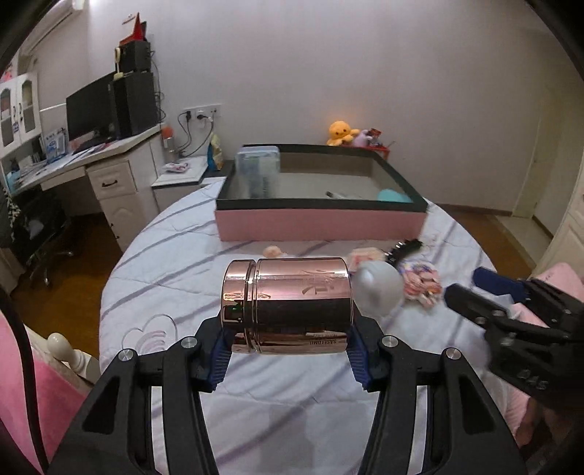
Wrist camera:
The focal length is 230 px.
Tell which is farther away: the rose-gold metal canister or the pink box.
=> The pink box
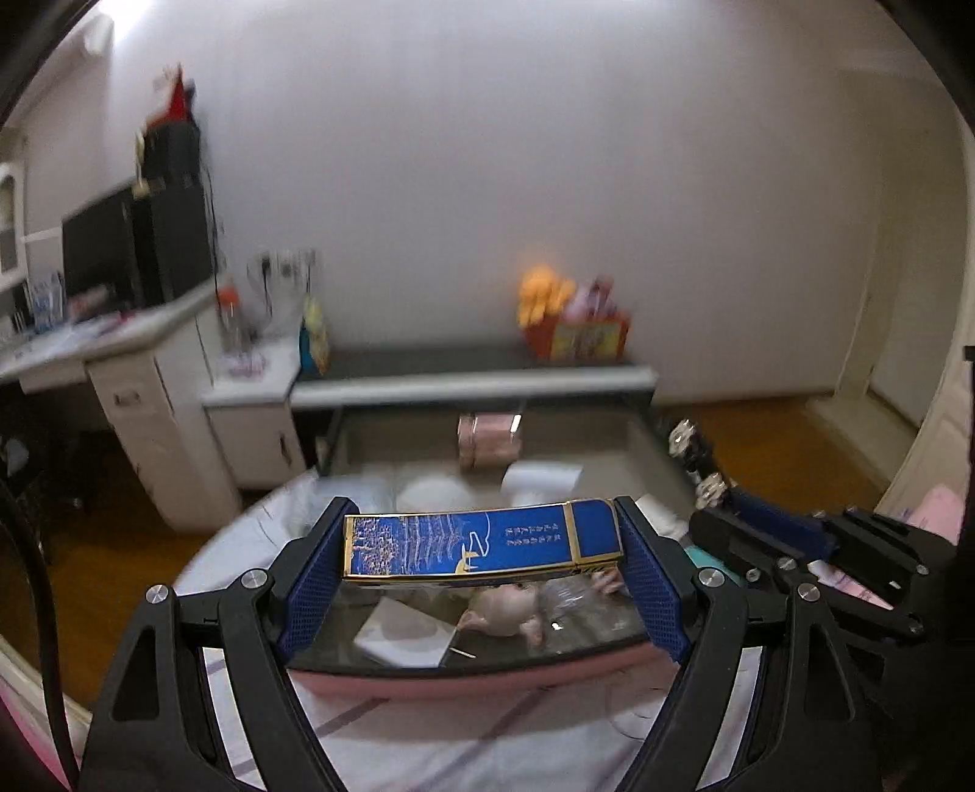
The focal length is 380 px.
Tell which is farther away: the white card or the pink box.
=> The pink box
